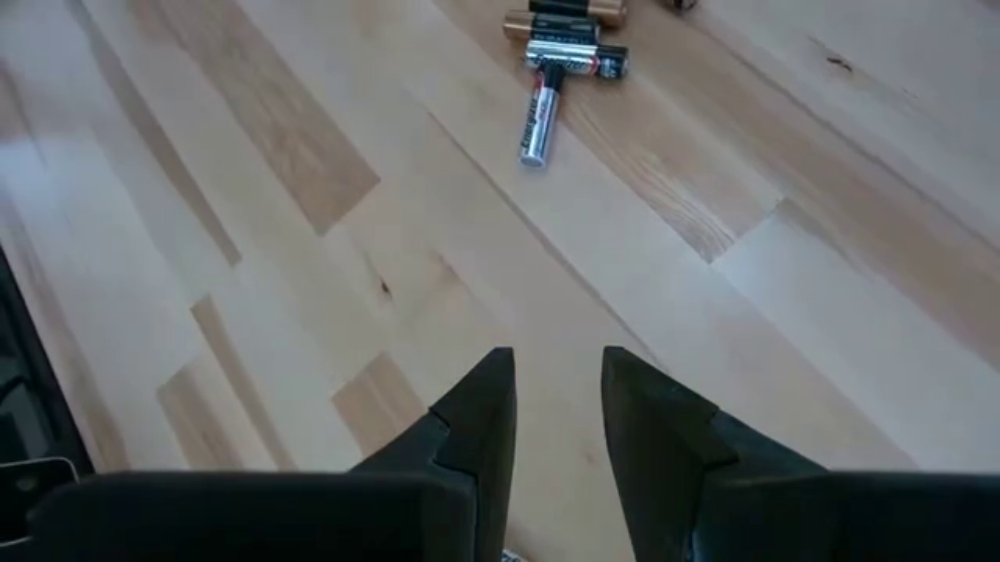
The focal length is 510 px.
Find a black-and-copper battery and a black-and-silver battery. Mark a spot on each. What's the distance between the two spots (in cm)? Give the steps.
Black-and-copper battery: at (528, 25), depth ~ 25.2 cm
Black-and-silver battery: at (542, 106), depth ~ 24.0 cm
Offset across the image ~ 4.6 cm
Depth offset = 25.2 - 24.0 = 1.2 cm
Straight-line distance = sqrt(offset across the image**2 + depth offset**2) = sqrt(4.6**2 + 1.2**2) = 4.8 cm
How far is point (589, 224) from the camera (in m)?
0.235
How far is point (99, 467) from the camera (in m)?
0.284
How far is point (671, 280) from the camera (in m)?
0.220
